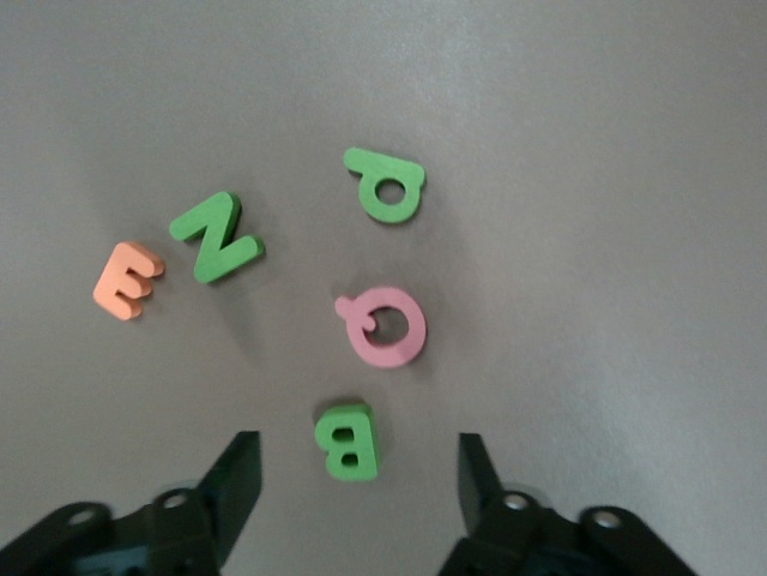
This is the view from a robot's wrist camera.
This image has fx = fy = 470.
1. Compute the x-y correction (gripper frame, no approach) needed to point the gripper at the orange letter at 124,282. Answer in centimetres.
left by 10.5; up by 6.3
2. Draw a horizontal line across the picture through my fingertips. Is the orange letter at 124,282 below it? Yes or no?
No
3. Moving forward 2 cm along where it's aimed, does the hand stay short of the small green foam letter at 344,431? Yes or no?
Yes
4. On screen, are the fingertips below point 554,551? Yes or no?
No
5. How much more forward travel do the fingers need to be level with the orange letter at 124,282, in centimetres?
4.3
